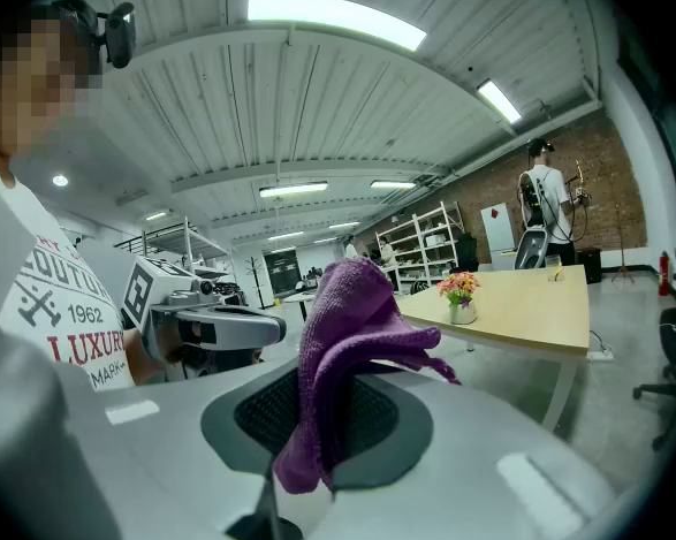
<question>need distance the flower pot located at (461, 311) to the spot at pixel (361, 188)
A) 25.6 m
B) 14.2 m
C) 4.4 m
D) 7.9 m</question>
<answer>C</answer>
<question>Camera-wise, the spot at pixel (361, 188) or the flower pot located at (461, 311), which is closer?
A) the flower pot located at (461, 311)
B) the spot at pixel (361, 188)</question>
<answer>A</answer>
<question>Distance from camera to the spot at pixel (298, 253) minus distance to the spot at pixel (349, 114): what is it?
A) 4.0 m
B) 2.4 m</question>
<answer>A</answer>
<question>Tell me how far into the scene the spot at pixel (267, 128) sits, measured from the camera.
A) 1.7 m
B) 0.9 m
C) 1.2 m</question>
<answer>A</answer>
<question>Which is farther out, the spot at pixel (367, 123) or the spot at pixel (454, 144)?
A) the spot at pixel (454, 144)
B) the spot at pixel (367, 123)</question>
<answer>A</answer>
<question>Please determine how far apart the spot at pixel (272, 233) and the spot at pixel (454, 144) are.
A) 5.4 m
B) 18.3 m
C) 2.9 m
D) 10.0 m</question>
<answer>A</answer>
<question>Estimate depth: the spot at pixel (272, 233).
A) 5.4 m
B) 3.2 m
C) 9.2 m
D) 1.9 m</question>
<answer>A</answer>
